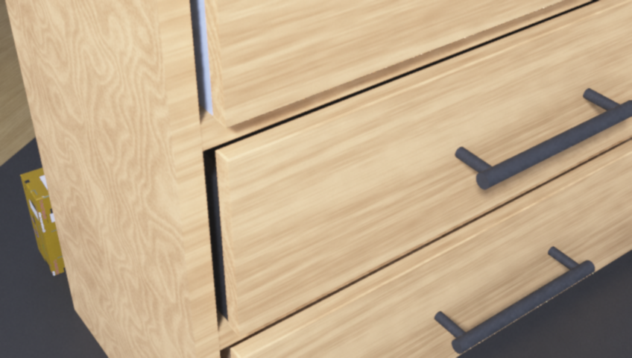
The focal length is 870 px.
What distance separates the spot at pixel 473,252 from the spot at pixel 165,123? Answer in inches. Answer in a sentence. Answer: The distance of the spot at pixel 473,252 from the spot at pixel 165,123 is about 11.2 inches.
What distance separates the spot at pixel 144,337 from the spot at pixel 497,281? Answer in inches. Answer in a sentence. Answer: The distance of the spot at pixel 144,337 from the spot at pixel 497,281 is about 10.4 inches.
What distance separates the spot at pixel 500,327 from the spot at pixel 615,4? Answer in inches. Answer in a sentence. Answer: The distance of the spot at pixel 500,327 from the spot at pixel 615,4 is about 9.3 inches.
I'd like the distance from the camera to the spot at pixel 616,160. Answer in inches. Answer in a sentence. Answer: As far as I can tell, the spot at pixel 616,160 is 26.7 inches from the camera.
How far from the camera would you say the spot at pixel 615,4 is? Answer in inches. Answer in a sentence. Answer: The spot at pixel 615,4 is at a depth of 22.4 inches.
Relative to the camera, is the spot at pixel 165,123 farther off than the spot at pixel 473,252? Answer yes or no. Answer: No
Estimate the camera's range to the spot at pixel 500,327. Answer in inches. Answer in a sentence. Answer: The spot at pixel 500,327 is at a depth of 24.4 inches.
How far does the camera sit from the spot at pixel 497,281? Answer in inches. Answer in a sentence. Answer: The distance from the camera to the spot at pixel 497,281 is 26.0 inches.
